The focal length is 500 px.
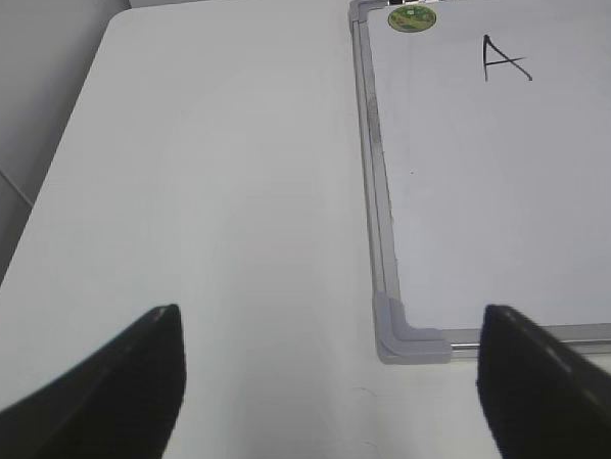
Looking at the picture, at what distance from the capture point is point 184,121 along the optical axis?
0.52 m

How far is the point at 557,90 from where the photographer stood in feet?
1.58

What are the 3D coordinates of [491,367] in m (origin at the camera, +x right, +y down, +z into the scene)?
(0.040, 0.030, 0.111)

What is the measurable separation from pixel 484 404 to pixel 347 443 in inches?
8.95

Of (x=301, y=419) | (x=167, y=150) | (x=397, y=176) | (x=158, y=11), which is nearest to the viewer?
(x=301, y=419)

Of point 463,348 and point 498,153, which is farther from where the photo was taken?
point 498,153

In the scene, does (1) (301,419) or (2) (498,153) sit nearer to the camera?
(1) (301,419)

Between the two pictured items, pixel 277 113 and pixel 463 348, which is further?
pixel 277 113

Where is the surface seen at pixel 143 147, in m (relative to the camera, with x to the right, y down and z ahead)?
(-0.162, -0.082, 0.503)

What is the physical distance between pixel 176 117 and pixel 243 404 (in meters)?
0.31

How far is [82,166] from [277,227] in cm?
21.5

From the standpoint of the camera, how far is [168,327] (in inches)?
4.34

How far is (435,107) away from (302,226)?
0.604ft

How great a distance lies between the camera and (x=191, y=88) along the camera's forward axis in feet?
1.81

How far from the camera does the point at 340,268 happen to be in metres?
0.40

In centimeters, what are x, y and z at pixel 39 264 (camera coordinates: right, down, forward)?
(-22.3, 2.9, 43.0)

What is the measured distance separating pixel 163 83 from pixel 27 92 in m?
0.14

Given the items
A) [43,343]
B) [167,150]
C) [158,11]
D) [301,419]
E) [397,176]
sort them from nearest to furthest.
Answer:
[301,419] → [43,343] → [397,176] → [167,150] → [158,11]

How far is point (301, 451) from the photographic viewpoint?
12.71 inches

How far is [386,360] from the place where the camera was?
348mm

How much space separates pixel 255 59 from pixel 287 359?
35.9 cm

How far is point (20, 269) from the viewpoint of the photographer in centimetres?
42.9

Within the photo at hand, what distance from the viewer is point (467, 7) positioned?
0.58m
